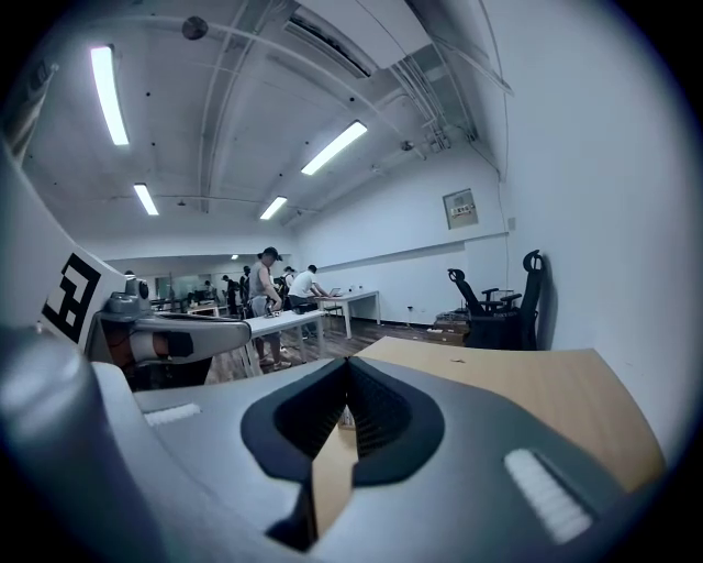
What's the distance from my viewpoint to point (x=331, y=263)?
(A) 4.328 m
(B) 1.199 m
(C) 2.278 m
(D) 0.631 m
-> (A)
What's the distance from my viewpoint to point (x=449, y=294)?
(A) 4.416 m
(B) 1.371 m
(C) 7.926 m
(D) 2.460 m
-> (D)
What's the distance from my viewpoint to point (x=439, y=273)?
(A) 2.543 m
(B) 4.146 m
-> (A)
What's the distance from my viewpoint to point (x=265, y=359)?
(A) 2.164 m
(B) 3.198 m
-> (A)
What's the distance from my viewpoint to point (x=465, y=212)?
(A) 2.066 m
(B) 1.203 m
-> (A)
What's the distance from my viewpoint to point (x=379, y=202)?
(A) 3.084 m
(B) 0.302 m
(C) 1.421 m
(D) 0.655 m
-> (A)
